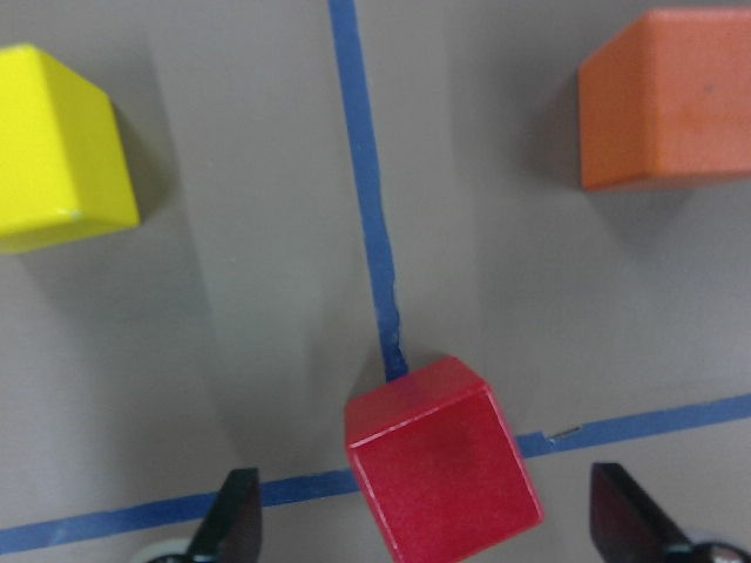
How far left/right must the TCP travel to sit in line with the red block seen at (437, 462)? right by 0.8 centimetres
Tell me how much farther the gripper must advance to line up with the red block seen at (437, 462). 3.1 centimetres
